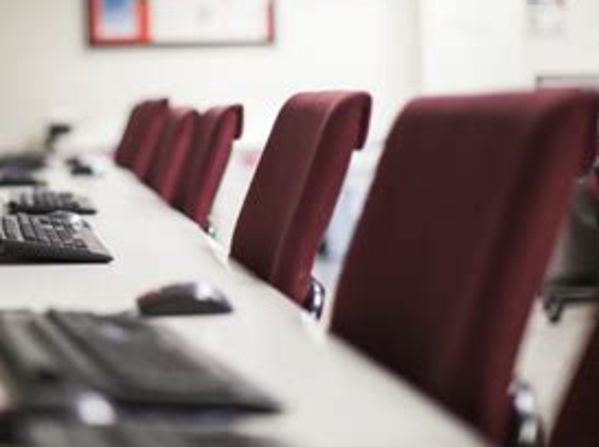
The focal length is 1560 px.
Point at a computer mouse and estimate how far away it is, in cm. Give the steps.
Location: (183, 301)
Edges: (137, 301), (229, 301)
Apparent size = 229 − 137 = 92 px
Real size ≈ 11.2 cm
Depth = focal length × real size ÷ apparent size = 1560 × 11.2 ÷ 92 = 189.9 cm
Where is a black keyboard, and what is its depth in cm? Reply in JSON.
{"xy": [119, 362], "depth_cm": 150.4}
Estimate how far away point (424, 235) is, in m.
1.711
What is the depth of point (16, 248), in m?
2.375
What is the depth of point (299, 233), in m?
2.303
